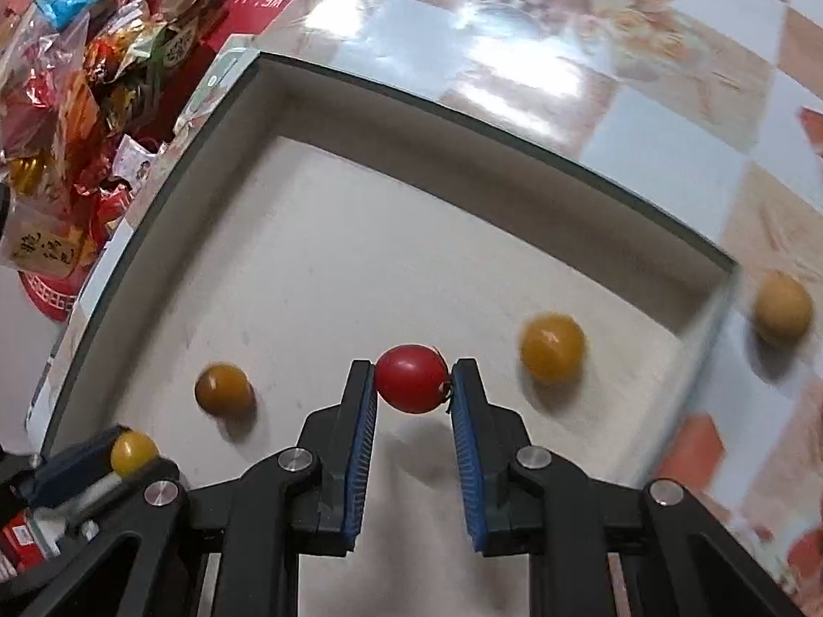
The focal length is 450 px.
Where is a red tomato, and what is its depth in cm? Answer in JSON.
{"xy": [411, 377], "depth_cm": 11.1}
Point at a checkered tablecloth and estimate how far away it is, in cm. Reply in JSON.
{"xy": [673, 9], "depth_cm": 17.0}
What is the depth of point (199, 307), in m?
0.188
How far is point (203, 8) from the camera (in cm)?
50.9
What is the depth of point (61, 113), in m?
0.435
